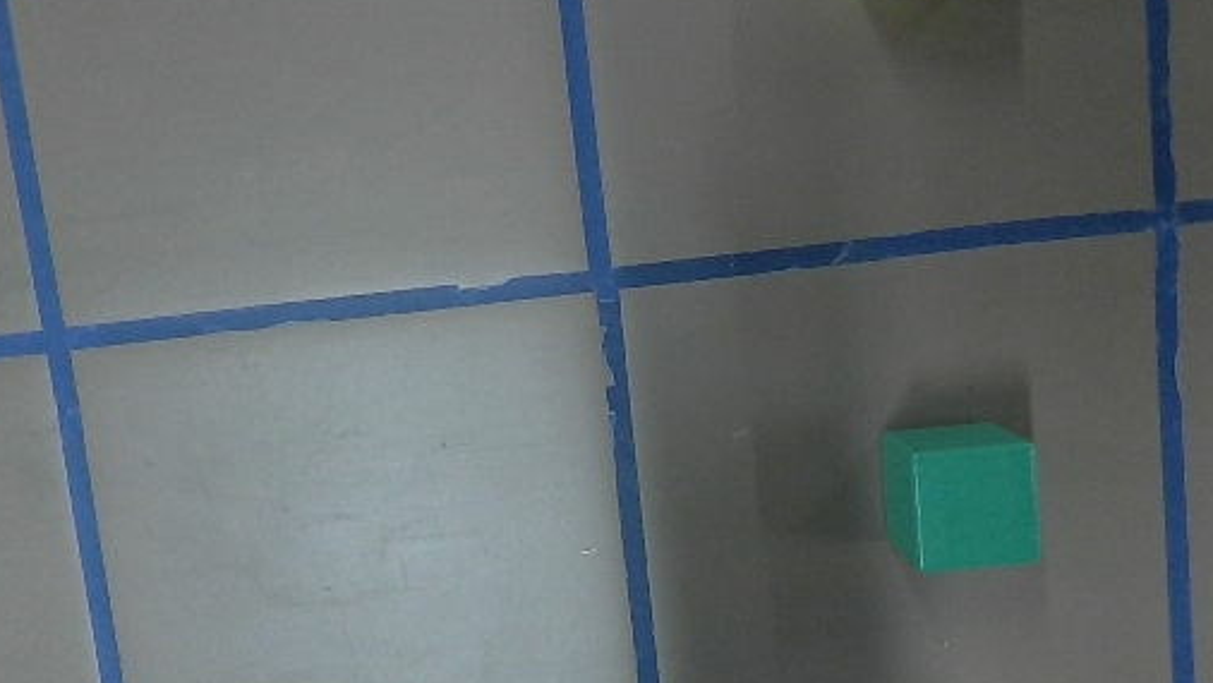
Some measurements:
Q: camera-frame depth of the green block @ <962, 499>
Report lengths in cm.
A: roughly 44.1 cm
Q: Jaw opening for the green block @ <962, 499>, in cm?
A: roughly 6.2 cm
